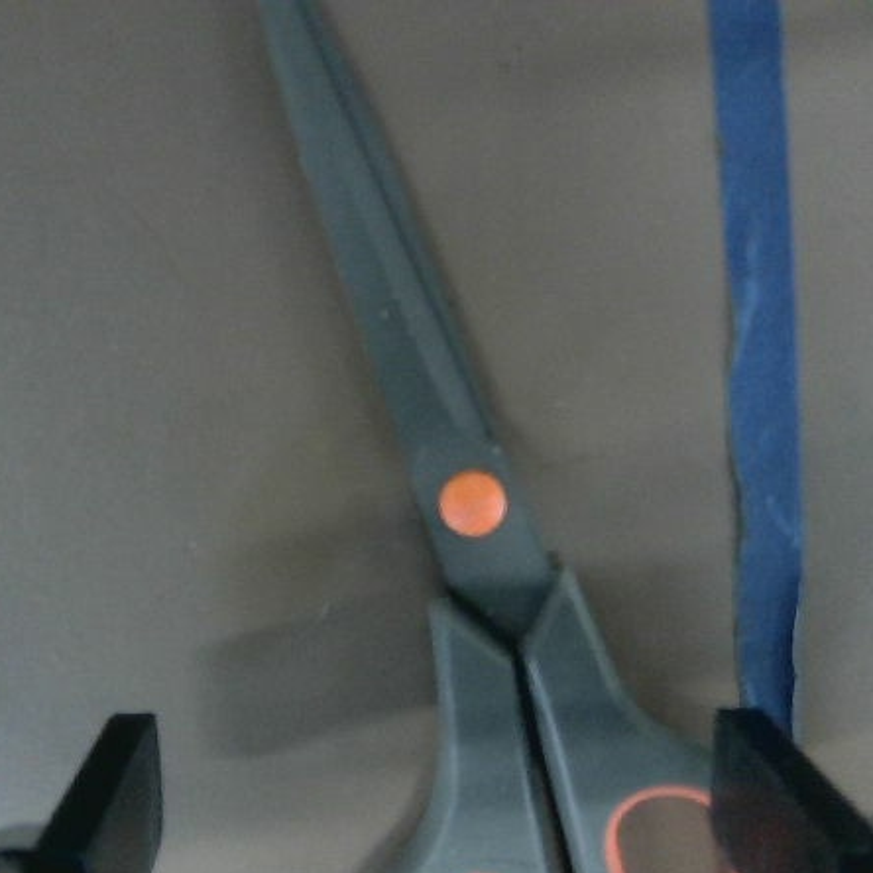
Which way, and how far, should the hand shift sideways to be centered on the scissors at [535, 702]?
1.5 centimeters right.

